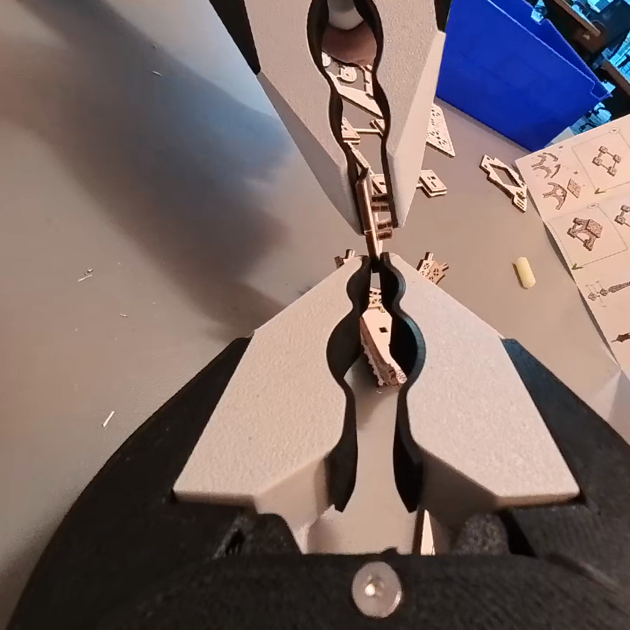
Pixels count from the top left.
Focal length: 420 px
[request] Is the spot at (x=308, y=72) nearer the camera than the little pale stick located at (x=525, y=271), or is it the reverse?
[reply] The spot at (x=308, y=72).
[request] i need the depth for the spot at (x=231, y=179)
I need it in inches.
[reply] Approximately 9.2 inches.
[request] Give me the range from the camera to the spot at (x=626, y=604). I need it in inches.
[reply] Approximately 1.8 inches.
